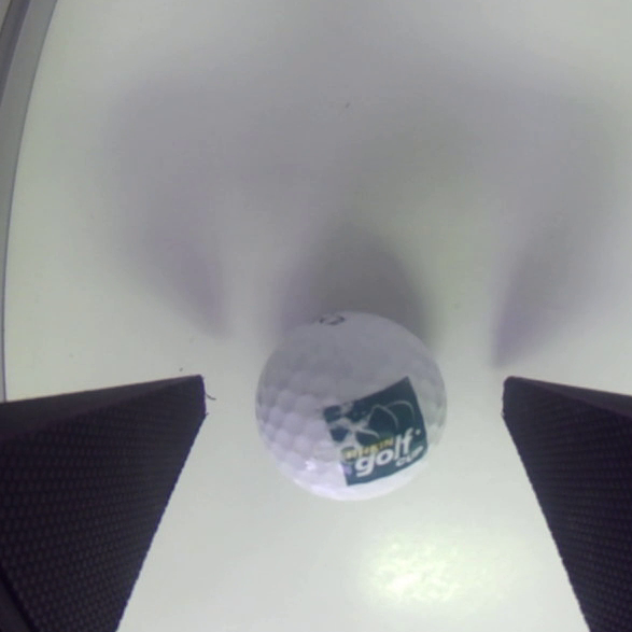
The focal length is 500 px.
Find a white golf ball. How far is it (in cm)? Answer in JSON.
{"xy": [352, 390], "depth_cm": 9.1}
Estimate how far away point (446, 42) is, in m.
0.13
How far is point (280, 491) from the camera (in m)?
0.13
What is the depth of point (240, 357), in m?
0.14
